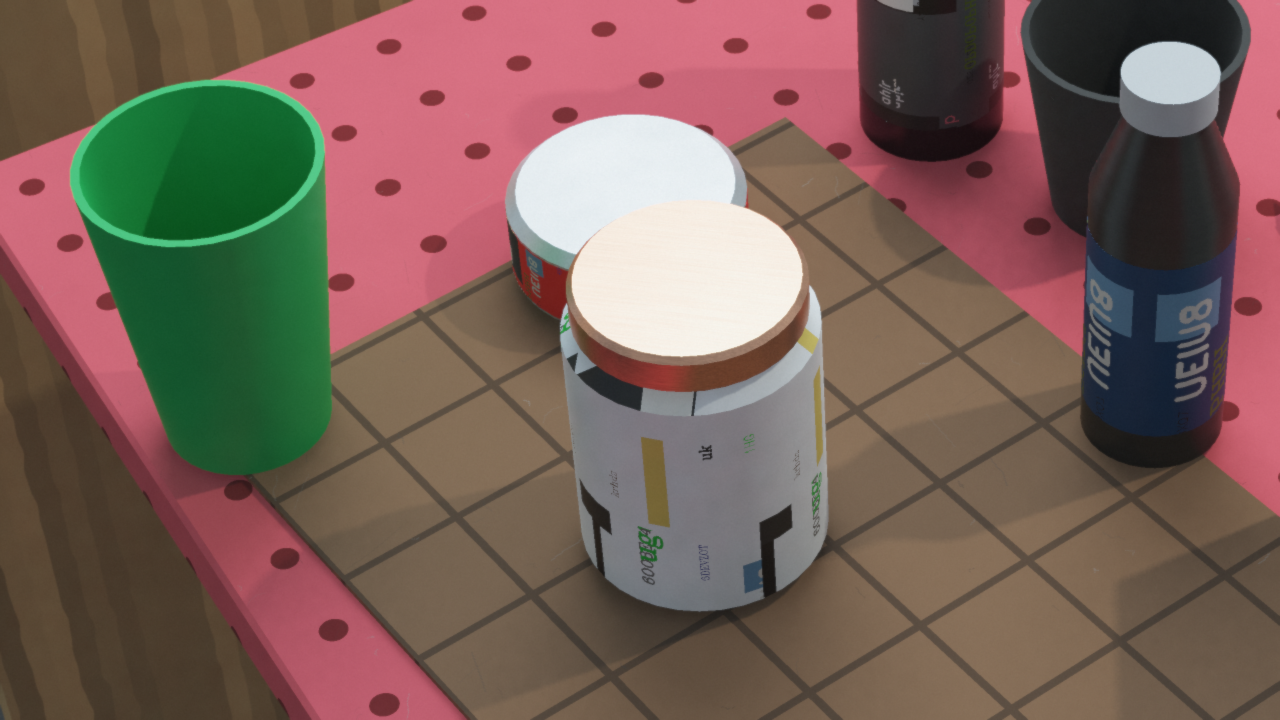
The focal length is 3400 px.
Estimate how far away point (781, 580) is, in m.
1.083
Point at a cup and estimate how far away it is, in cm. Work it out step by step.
Location: (224, 295)
Opposite edges: (195, 81), (206, 470)
Size in the image = sqrt((206 - 195)^2 + (470 - 81)^2) = 389 px
True size ≈ 13.2 cm
Depth = focal length * true size / size in the image = 3400 * 13.2 / 389 = 115.4 cm
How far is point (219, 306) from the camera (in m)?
1.082
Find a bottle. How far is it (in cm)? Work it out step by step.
Location: (1160, 265)
Opposite edges: (1086, 251), (1234, 258)
Size in the image = sqrt((1234 - 1086)^2 + (258 - 251)^2) = 148 px
True size ≈ 4.6 cm
Depth = focal length * true size / size in the image = 3400 * 4.6 / 148 = 105.7 cm
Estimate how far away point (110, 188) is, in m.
1.114
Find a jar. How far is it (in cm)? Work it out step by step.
Location: (696, 405)
Opposite edges: (686, 200), (701, 610)
Size in the image = sqrt((701 - 686)^2 + (610 - 200)^2) = 410 px
True size ≈ 13.1 cm
Depth = focal length * true size / size in the image = 3400 * 13.1 / 410 = 108.6 cm
